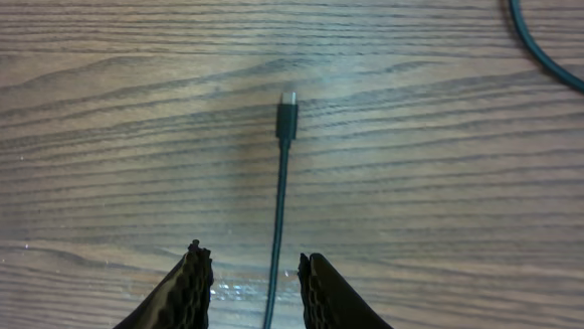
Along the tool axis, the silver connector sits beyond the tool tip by 0.114 metres.
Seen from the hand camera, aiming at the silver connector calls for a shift up.
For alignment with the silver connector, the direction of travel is right.
